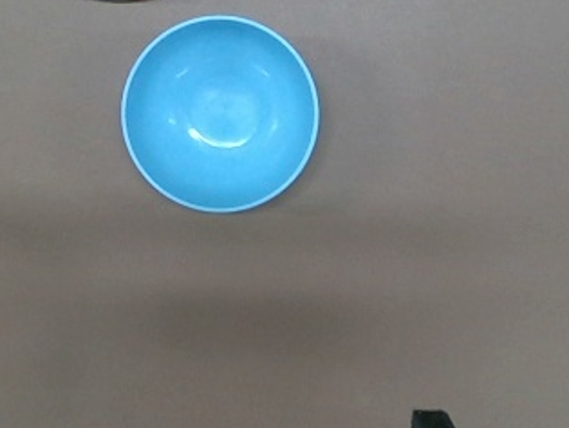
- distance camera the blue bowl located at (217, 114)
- Approximately 0.514 m.
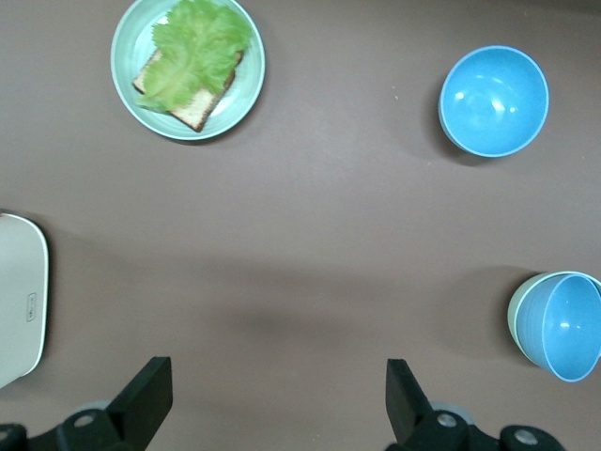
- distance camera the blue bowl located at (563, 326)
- Approximately 0.491 m.
